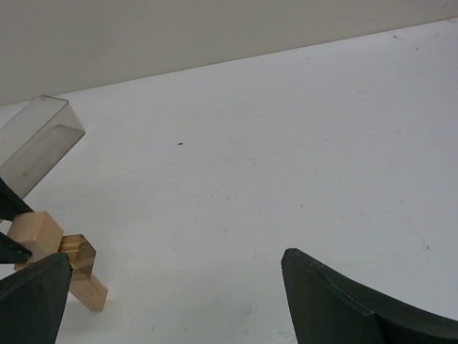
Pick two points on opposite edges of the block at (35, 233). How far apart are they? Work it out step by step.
Real size ≈ 3.3 cm
Opposite edges: (22, 244), (54, 220)
Apparent size = sqrt((54 - 22)^2 + (244 - 220)^2) = 40 px
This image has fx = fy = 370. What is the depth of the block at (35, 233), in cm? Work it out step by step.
Distance = focal length * real size / apparent size = 370 * 3.3 / 40 = 30.5 cm
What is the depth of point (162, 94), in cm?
61.2
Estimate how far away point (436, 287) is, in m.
0.32
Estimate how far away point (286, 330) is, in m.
0.33
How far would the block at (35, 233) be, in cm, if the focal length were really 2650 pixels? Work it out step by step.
Distance = focal length * real size / apparent size = 2650 * 3.3 / 40 = 218.6 cm
